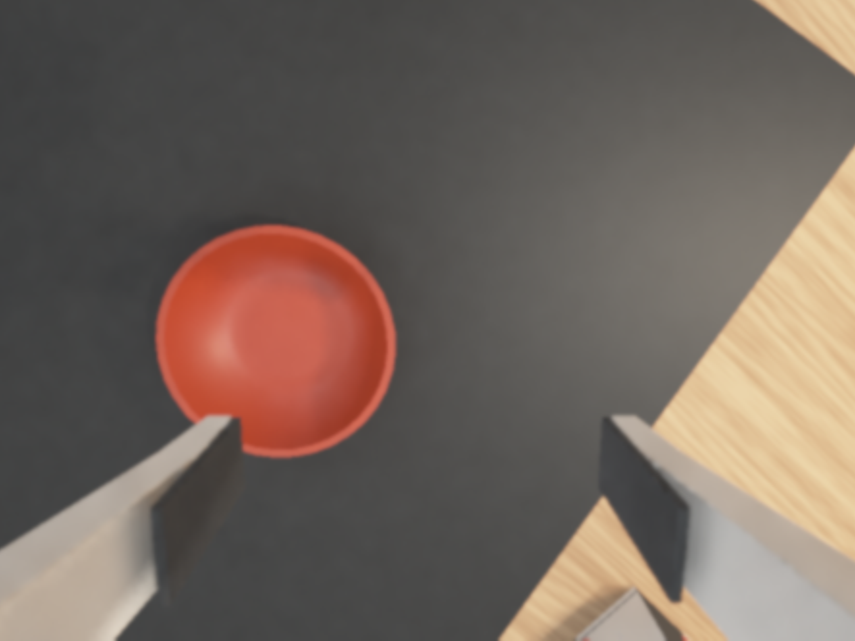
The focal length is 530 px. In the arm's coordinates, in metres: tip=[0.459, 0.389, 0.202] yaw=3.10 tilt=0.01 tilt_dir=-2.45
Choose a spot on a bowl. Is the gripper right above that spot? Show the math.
Bowl: at (276, 338)
Where the gripper would land: (419, 316)
Gap right in the picture ≈ -0.066 m
Gap up in the picture ≈ -0.010 m
Picture right, in the arm's axes = (cos(yaw), sin(yaw)) = (cos(3.10), sin(3.10)) = (-0.999, 0.042)
Picture up, in the arm's axes = (-sin(yaw), cos(yaw)) = (-0.042, -0.999)
Move = gap right · picture right + gap up · picture up = -0.066 · (-0.999, 0.042) + (-0.010) · (-0.042, -0.999) = (0.066, 0.007) m
Target = tip + move = (0.459, 0.389) + (0.066, 0.007) = (0.525, 0.396) m
Distance to move = √(0.066² + 0.007²) = 0.066 m
Lined up (within 0.02 m)? 0.066 ≥ 0.02, so no
